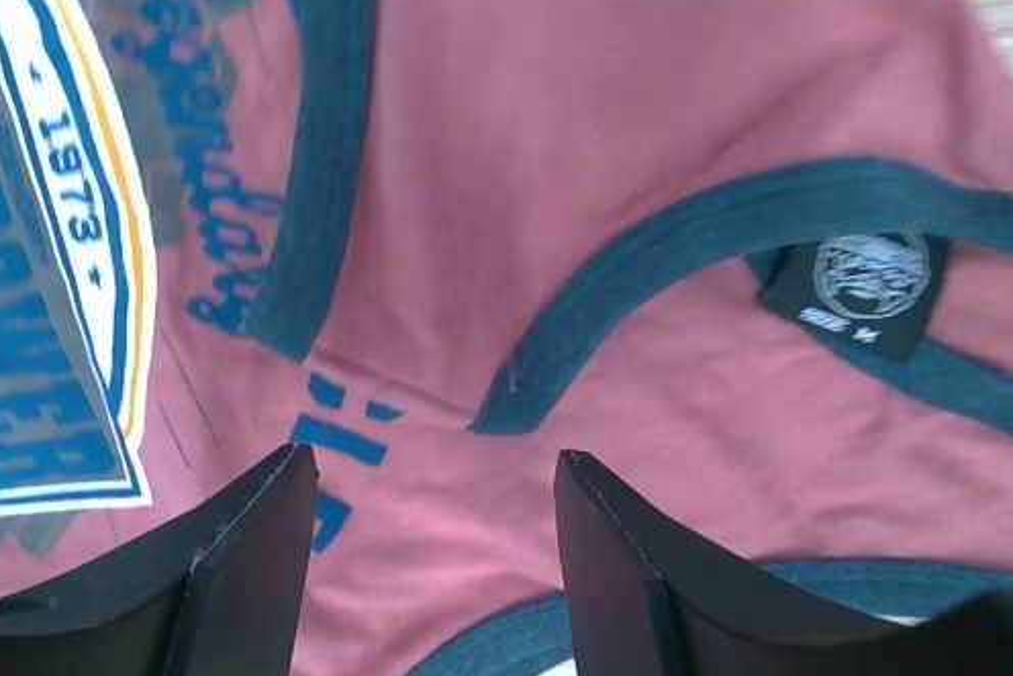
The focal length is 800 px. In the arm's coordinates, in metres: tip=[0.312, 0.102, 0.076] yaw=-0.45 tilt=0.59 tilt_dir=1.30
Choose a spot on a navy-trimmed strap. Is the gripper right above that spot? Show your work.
Navy-trimmed strap: at (856, 195)
Going straight down, the gripper lands at: (464, 362)
Offset right in the image ~ 0.090 m
Offset up in the image ~ 0.047 m
Image right, in the arm's axes = (cos(yaw), sin(yaw)) = (cos(-0.45), sin(-0.45)) = (0.900, -0.435)
Image up, in the arm's axes = (-sin(yaw), cos(yaw)) = (0.435, 0.900)
Move = offset right * image right + offset up * image up = 0.090 * (0.900, -0.435) + 0.047 * (0.435, 0.900) = (0.101, 0.003) m
New position = tip + move = (0.312, 0.102) + (0.101, 0.003) = (0.413, 0.105) m
Distance to move = sqrt(0.101**2 + 0.003**2) = 0.101 m
Lined up (within 0.02 m)? 0.101 >= 0.02, so no
